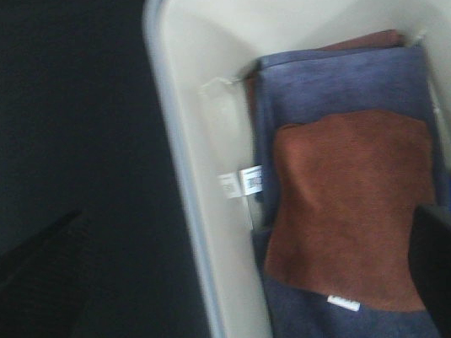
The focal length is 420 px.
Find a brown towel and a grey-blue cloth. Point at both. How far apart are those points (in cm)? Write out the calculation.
Brown towel: pixel (354, 170), depth ≈ 34.2 cm
Grey-blue cloth: pixel (335, 82), depth ≈ 42.0 cm
Difference in the image plane ≈ 8.0 cm
Depth difference = 42.0 − 34.2 = 7.8 cm
Total distance = √(difference in the image plane² + depth difference²) = √(8.0² + 7.8²) = 11.2 cm
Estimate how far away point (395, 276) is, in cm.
31.6
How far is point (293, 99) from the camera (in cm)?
41.9
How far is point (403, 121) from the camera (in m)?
0.36
